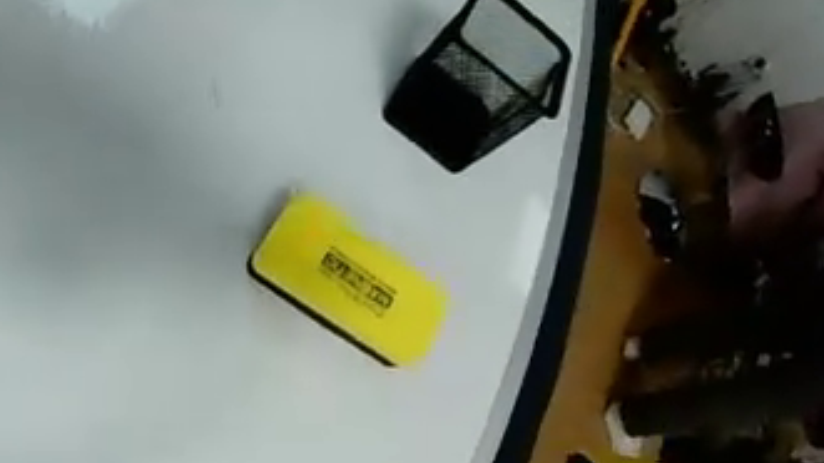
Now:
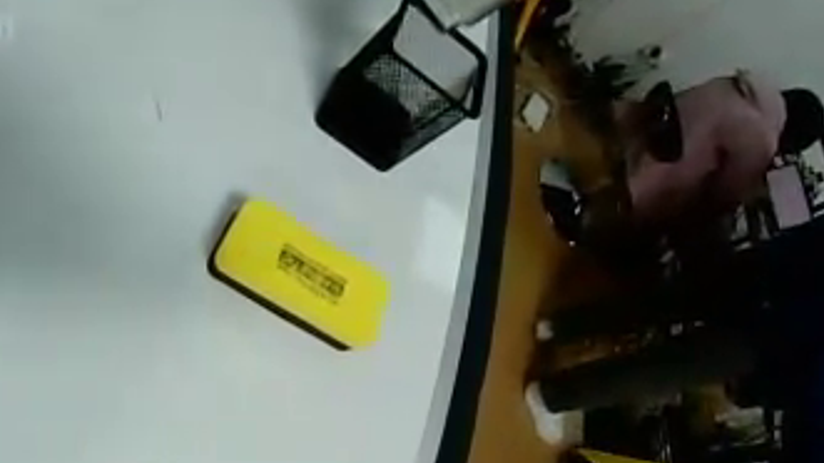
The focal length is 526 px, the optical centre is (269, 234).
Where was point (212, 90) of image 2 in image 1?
[275, 79]
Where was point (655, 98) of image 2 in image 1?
[759, 111]
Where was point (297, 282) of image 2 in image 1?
[341, 290]
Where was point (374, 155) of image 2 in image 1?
[446, 154]
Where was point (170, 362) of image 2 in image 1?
[203, 359]
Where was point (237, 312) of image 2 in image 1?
[279, 317]
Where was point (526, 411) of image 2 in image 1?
[604, 433]
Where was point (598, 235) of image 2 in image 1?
[695, 252]
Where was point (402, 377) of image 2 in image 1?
[454, 395]
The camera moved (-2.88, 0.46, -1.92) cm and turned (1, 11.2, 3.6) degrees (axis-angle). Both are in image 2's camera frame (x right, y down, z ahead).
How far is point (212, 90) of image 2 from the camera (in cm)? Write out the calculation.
Match in image 1: (275, 79)
Lens distortion: small
Without the rotation = (275, 79) rotated by (-1, -11.2, -3.6) degrees = (162, 89)
Disparity in x = 162 - 212 = -50 px
Pixels from centre = 162 - 269 = -107 px
Depth = (focal length · move right - pixels from centre · move ahead) / disparity = (526 · (-2.88) - (-107) · (-1.92)) / (-50) = (-1514.88 - 205.44) / (-50) = -1720.32 / (-50) = 34.4 cm
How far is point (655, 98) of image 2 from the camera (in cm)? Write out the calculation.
Match in image 1: (759, 111)
Lens distortion: too large to triangulate
Depth by eye ≈ 132.9 cm
